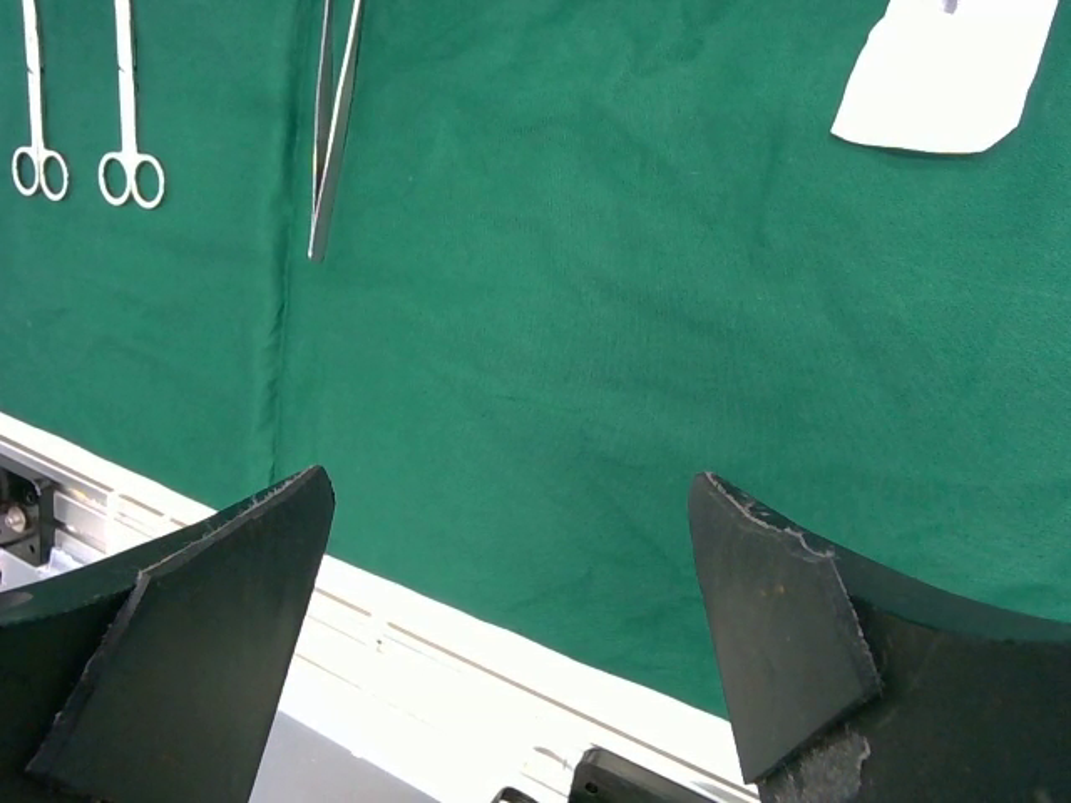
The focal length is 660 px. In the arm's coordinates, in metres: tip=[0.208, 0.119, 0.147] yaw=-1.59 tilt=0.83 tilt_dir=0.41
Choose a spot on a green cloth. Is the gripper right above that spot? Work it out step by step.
Green cloth: at (614, 275)
Where the gripper would land: (655, 407)
Error right in the image ~ -0.018 m
Error up in the image ~ 0.053 m
Image right, in the arm's axes = (cos(yaw), sin(yaw)) = (cos(-1.59), sin(-1.59)) = (-0.019, -1.000)
Image up, in the arm's axes = (-sin(yaw), cos(yaw)) = (1.000, -0.019)
Move = error right * image right + error up * image up = -0.018 * (-0.019, -1.000) + 0.053 * (1.000, -0.019) = (0.053, 0.017) m
Goal = tip + move = (0.208, 0.119) + (0.053, 0.017) = (0.261, 0.136) m
Length of the move = sqrt(0.053**2 + 0.017**2) = 0.056 m
Lined up (within 0.02 m)? 0.056 >= 0.02, so no
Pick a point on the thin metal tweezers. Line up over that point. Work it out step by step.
Thin metal tweezers: at (332, 109)
Where the gripper would land: (655, 407)
Error right in the image ~ -0.157 m
Error up in the image ~ 0.132 m
Image right, in the arm's axes = (cos(yaw), sin(yaw)) = (cos(-1.59), sin(-1.59)) = (-0.019, -1.000)
Image up, in the arm's axes = (-sin(yaw), cos(yaw)) = (1.000, -0.019)
Move = error right * image right + error up * image up = -0.157 * (-0.019, -1.000) + 0.132 * (1.000, -0.019) = (0.135, 0.154) m
Goal = tip + move = (0.208, 0.119) + (0.135, 0.154) = (0.343, 0.273) m
Length of the move = sqrt(0.135**2 + 0.154**2) = 0.205 m
Lined up already (within 0.02 m)? 0.205 >= 0.02, so no
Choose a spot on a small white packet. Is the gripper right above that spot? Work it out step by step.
Small white packet: at (946, 67)
Where the gripper would land: (655, 407)
Error right in the image ~ 0.093 m
Error up in the image ~ 0.116 m
Image right, in the arm's axes = (cos(yaw), sin(yaw)) = (cos(-1.59), sin(-1.59)) = (-0.019, -1.000)
Image up, in the arm's axes = (-sin(yaw), cos(yaw)) = (1.000, -0.019)
Move = error right * image right + error up * image up = 0.093 * (-0.019, -1.000) + 0.116 * (1.000, -0.019) = (0.114, -0.095) m
Goal = tip + move = (0.208, 0.119) + (0.114, -0.095) = (0.322, 0.024) m
Length of the move = sqrt(0.114**2 + (-0.095)**2) = 0.148 m
Lined up (within 0.02 m)? 0.148 >= 0.02, so no
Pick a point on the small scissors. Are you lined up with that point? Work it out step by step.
Small scissors: at (35, 151)
Where the gripper would land: (655, 407)
Error right in the image ~ -0.388 m
Error up in the image ~ 0.135 m
Image right, in the arm's axes = (cos(yaw), sin(yaw)) = (cos(-1.59), sin(-1.59)) = (-0.019, -1.000)
Image up, in the arm's axes = (-sin(yaw), cos(yaw)) = (1.000, -0.019)
Move = error right * image right + error up * image up = -0.388 * (-0.019, -1.000) + 0.135 * (1.000, -0.019) = (0.142, 0.385) m
Goal = tip + move = (0.208, 0.119) + (0.142, 0.385) = (0.350, 0.504) m
Length of the move = sqrt(0.142**2 + 0.385**2) = 0.410 m
Lined up (within 0.02 m)? 0.410 >= 0.02, so no
